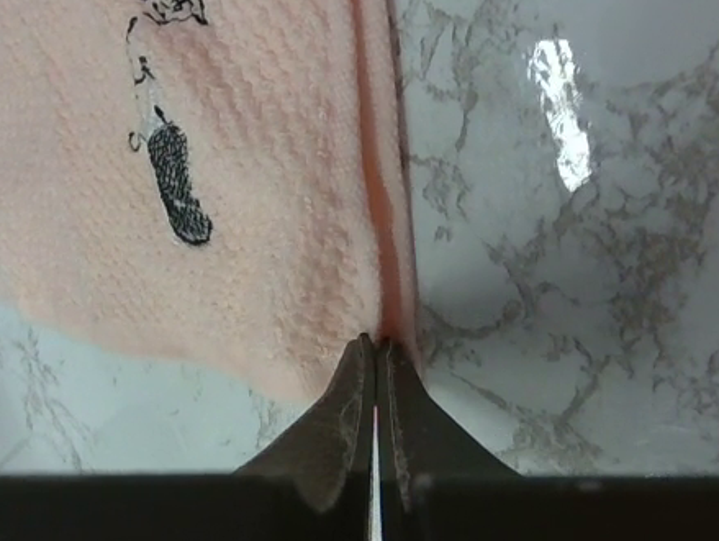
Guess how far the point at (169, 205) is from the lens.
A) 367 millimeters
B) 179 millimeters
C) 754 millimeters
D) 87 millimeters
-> B
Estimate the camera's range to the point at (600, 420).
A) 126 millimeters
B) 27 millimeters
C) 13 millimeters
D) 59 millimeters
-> A
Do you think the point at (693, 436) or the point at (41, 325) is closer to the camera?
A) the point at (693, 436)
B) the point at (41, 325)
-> A
